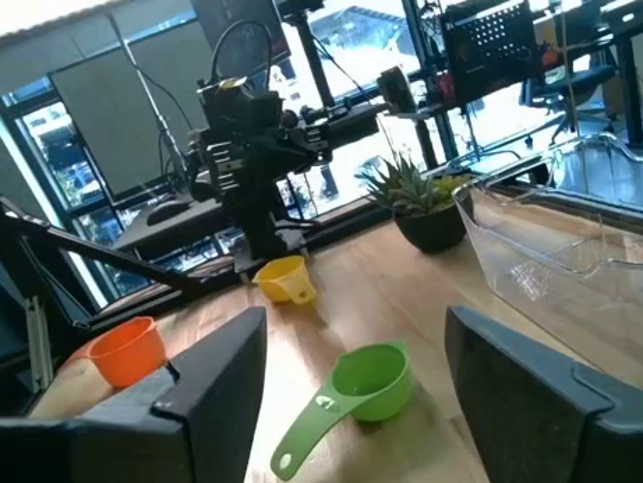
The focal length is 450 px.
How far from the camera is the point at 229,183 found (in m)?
0.576

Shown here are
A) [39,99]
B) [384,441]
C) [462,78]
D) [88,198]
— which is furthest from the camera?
[88,198]

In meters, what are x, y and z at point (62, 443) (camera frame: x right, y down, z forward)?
(-0.020, 0.015, 0.034)

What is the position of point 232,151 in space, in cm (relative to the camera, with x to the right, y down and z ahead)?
(-11.6, -11.7, 59.0)

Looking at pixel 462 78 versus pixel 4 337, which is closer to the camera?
pixel 462 78

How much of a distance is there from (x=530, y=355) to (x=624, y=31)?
117.37 inches

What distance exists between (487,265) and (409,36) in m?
3.219

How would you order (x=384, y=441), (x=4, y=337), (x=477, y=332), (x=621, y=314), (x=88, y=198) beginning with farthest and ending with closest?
1. (x=88, y=198)
2. (x=4, y=337)
3. (x=384, y=441)
4. (x=621, y=314)
5. (x=477, y=332)

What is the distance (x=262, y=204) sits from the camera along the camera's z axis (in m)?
0.729

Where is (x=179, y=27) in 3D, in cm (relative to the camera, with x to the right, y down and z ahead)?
(-88.3, -132.8, 280.2)

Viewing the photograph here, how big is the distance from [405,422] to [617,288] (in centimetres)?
17.3

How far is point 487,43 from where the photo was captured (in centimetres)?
227.6

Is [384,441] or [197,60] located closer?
[384,441]

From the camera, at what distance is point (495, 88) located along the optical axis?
2.389 m

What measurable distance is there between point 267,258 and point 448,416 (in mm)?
462

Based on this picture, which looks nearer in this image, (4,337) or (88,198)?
(4,337)

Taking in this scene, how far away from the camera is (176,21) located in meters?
2.792

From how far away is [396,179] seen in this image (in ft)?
2.005

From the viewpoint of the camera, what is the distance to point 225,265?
79.0 cm

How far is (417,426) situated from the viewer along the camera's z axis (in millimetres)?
333

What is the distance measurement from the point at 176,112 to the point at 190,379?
3171mm

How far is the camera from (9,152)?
9.834 ft

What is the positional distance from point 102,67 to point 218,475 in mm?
3315
